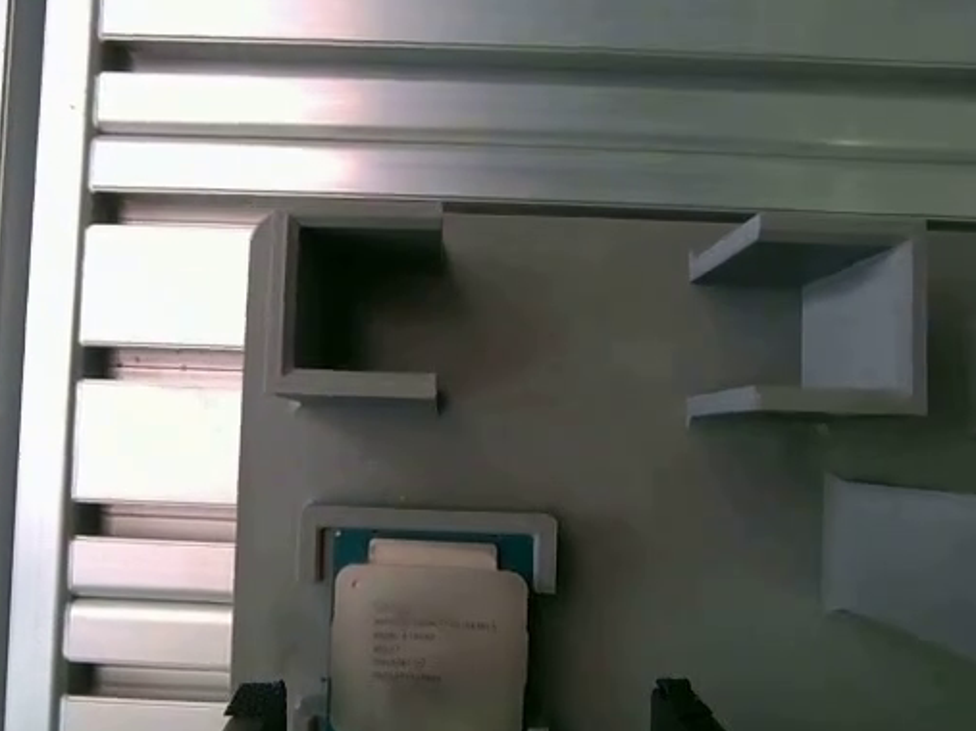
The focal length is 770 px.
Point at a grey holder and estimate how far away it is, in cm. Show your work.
Location: (855, 270)
Edges: (806, 216), (806, 412)
Size in the image = 412 - 216 = 196 px
True size ≈ 3.8 cm
Depth = focal length · true size / size in the image = 770 · 3.8 / 196 = 14.9 cm
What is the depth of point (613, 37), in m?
0.194
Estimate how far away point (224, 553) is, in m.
0.191
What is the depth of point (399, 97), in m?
0.195
